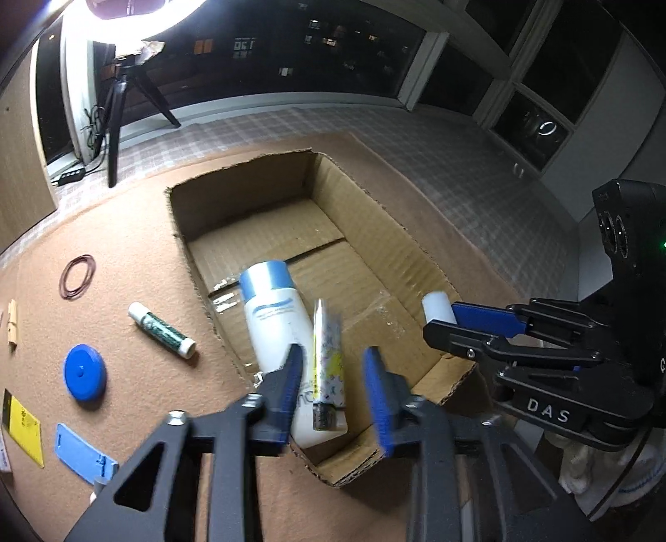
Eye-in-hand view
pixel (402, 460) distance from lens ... 6.9 in.
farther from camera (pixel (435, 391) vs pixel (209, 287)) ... Pixel (209, 287).
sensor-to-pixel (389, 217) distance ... 8.9 in.
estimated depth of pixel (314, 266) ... 9.8 in.
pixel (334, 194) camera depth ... 10.5 in.
